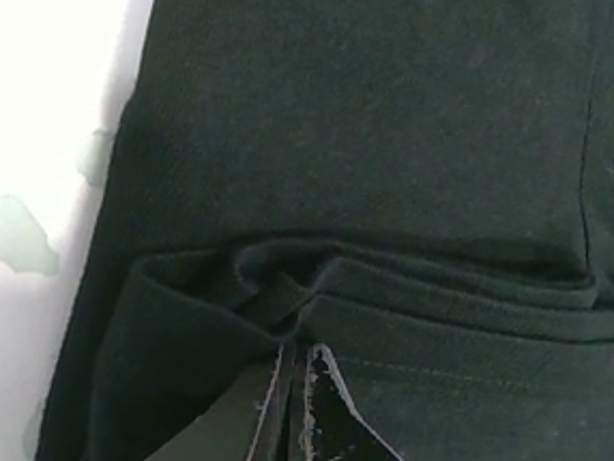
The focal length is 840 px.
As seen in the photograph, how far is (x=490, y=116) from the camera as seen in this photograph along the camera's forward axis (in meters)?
0.161

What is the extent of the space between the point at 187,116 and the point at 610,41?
0.317 ft

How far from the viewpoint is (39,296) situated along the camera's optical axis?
0.128 meters

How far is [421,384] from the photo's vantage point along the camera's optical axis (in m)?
0.178

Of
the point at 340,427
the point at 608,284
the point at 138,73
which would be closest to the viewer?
the point at 340,427

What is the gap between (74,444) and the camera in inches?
5.56

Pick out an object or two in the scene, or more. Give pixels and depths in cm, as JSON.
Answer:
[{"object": "black cloth", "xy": [284, 309], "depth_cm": 15.0}]

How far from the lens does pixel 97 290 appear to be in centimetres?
13.2

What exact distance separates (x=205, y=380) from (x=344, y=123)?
5.1 centimetres

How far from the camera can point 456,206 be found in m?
0.165

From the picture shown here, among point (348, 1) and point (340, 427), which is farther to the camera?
point (348, 1)

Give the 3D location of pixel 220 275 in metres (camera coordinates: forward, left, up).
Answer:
(0.143, 0.015, -0.008)

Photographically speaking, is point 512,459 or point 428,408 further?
point 512,459

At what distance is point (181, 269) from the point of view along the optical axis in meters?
0.138

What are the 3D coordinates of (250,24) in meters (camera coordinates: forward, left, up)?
(0.128, 0.009, 0.031)

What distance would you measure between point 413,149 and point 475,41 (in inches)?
0.89

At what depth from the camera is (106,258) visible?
131 millimetres
